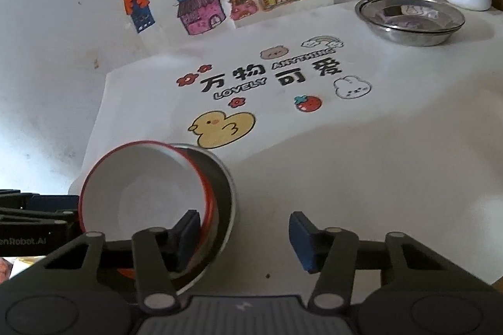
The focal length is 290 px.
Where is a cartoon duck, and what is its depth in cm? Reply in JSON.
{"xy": [222, 129], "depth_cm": 30.0}
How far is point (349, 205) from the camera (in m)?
0.204
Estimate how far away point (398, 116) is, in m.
0.250
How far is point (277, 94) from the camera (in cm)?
31.9
